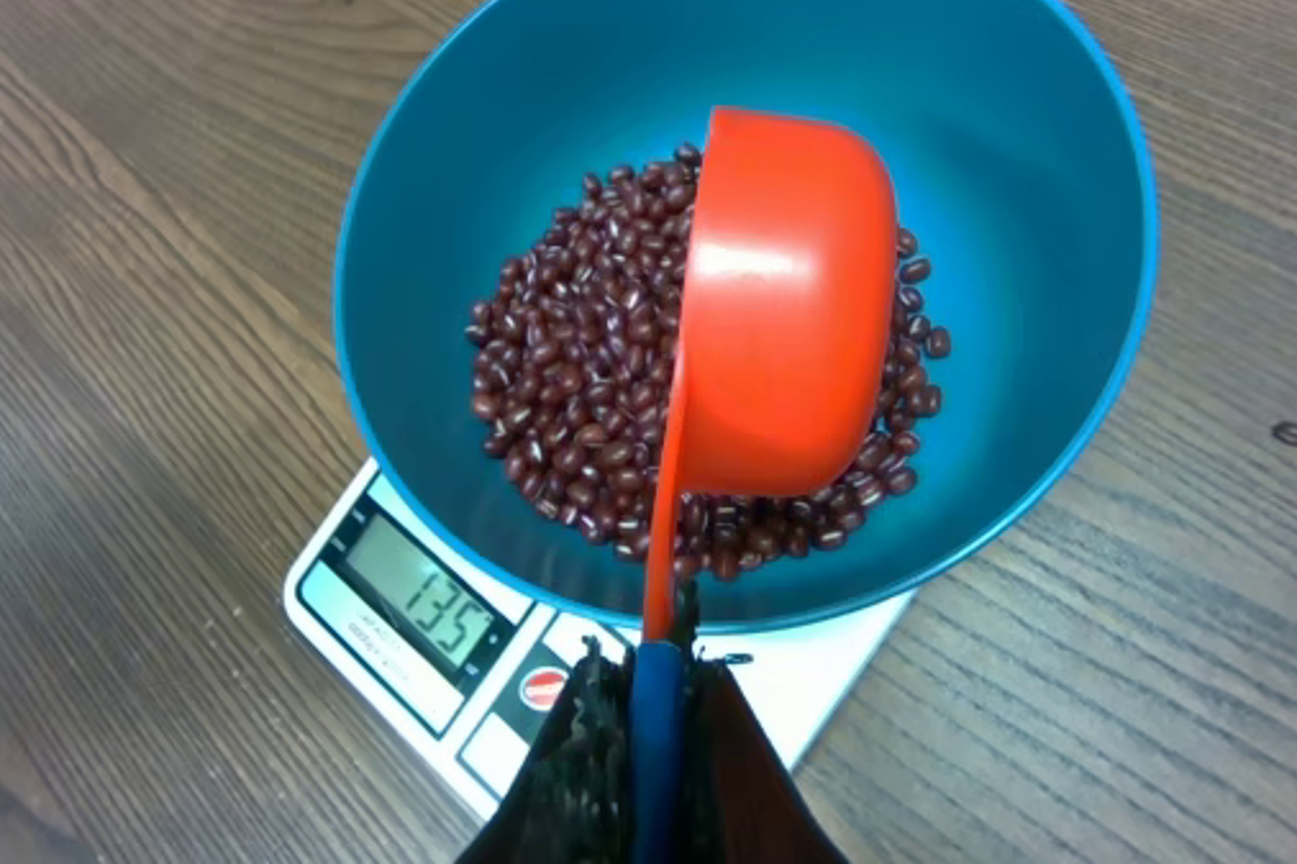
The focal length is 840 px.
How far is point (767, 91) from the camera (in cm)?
23.4
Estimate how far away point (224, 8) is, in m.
0.378
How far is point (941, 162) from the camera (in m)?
0.218
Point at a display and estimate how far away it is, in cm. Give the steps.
Position in the image: (447, 616)
Endpoints: (397, 613), (440, 565)
Size in pixels = √((440 - 397)² + (613 - 565)²) = 64 px
True size ≈ 1.9 cm
Depth = focal length × true size / size in pixels = 840 × 1.9 / 64 = 24.9 cm
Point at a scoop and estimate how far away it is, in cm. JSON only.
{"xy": [790, 265], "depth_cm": 12.2}
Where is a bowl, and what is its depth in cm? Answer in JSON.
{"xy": [893, 39], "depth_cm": 20.8}
